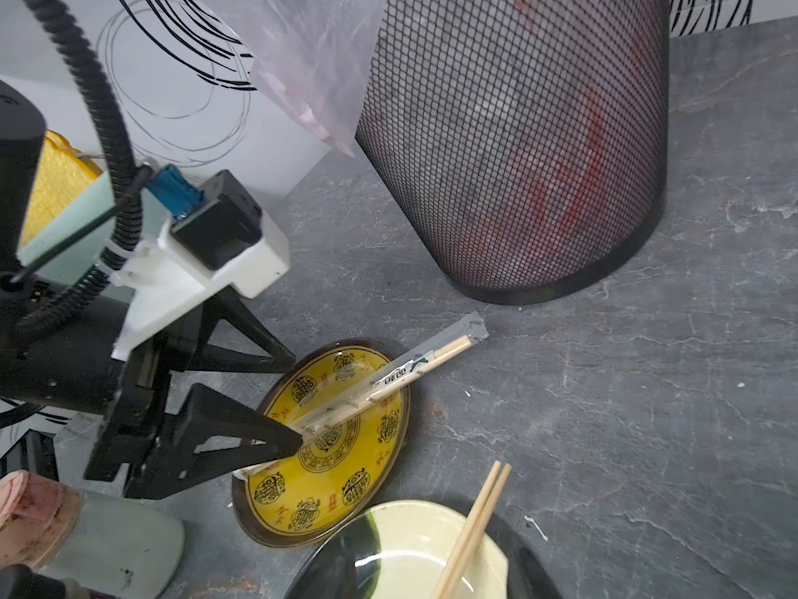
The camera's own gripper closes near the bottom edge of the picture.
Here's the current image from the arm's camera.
how far ahead along the gripper direction is the yellow plate at 293,502
I need it in millimetres. Roughly is fine.
147 mm
Measure the sideways offset of the yellow plate at 293,502 from the jaws. I need it in millimetres. Roughly is fine.
96 mm left
